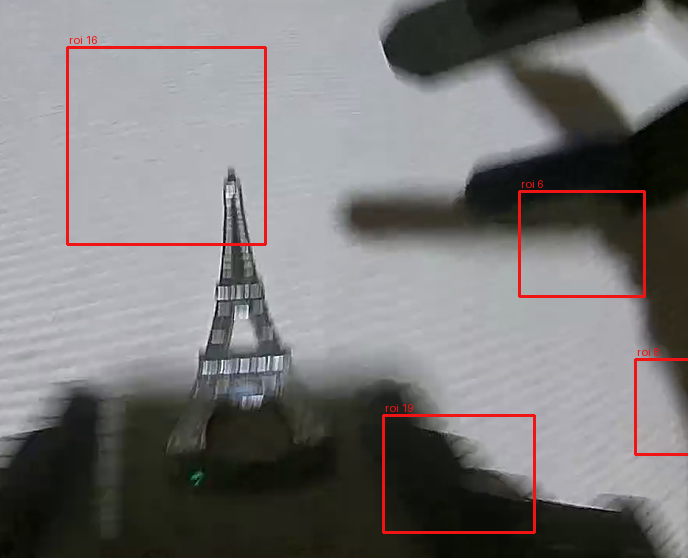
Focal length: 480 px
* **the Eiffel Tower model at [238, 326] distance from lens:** 166 mm.
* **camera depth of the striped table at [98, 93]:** 206 mm.
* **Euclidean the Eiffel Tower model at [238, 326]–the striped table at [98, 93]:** 145 mm.
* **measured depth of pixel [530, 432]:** 164 mm.
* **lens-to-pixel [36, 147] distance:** 187 mm.
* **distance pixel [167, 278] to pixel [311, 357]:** 61 mm.
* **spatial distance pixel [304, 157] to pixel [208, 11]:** 129 mm.
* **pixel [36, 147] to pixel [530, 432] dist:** 247 mm.
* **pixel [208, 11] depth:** 244 mm.
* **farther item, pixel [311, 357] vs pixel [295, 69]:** Pixel [295, 69].
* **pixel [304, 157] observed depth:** 203 mm.
